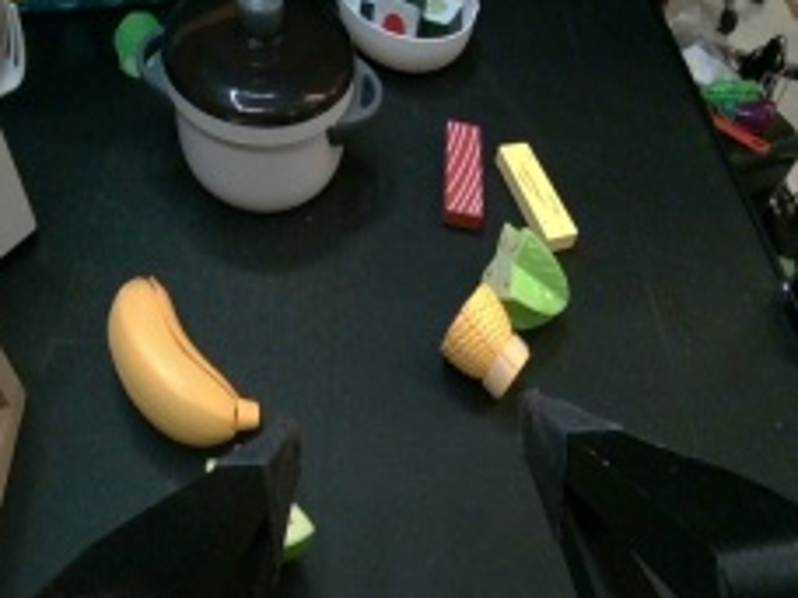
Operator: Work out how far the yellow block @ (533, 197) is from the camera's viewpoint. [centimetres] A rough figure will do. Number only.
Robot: 37
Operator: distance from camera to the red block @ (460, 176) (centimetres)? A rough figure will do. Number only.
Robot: 38
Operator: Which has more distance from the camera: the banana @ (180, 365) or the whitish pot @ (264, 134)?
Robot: whitish pot
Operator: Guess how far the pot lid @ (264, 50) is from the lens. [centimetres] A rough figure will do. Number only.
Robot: 31
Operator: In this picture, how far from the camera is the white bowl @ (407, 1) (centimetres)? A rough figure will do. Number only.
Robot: 43
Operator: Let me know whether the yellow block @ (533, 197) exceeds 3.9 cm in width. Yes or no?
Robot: No
